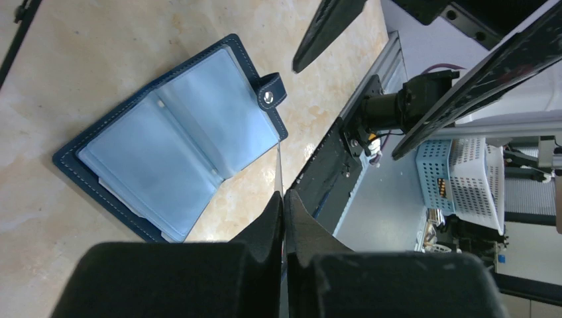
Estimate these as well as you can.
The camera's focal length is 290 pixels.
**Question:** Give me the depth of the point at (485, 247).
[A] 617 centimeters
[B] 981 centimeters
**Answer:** A

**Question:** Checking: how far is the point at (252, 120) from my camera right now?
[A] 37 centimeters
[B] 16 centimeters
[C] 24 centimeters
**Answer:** C

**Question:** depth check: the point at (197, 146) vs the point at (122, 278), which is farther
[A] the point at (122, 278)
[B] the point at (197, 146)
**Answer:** B

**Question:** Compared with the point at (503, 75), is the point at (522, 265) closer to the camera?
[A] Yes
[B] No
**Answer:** B

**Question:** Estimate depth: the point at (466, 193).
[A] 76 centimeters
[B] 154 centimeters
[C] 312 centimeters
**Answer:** A

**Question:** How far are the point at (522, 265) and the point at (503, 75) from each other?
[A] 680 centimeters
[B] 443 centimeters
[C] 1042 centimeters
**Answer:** A

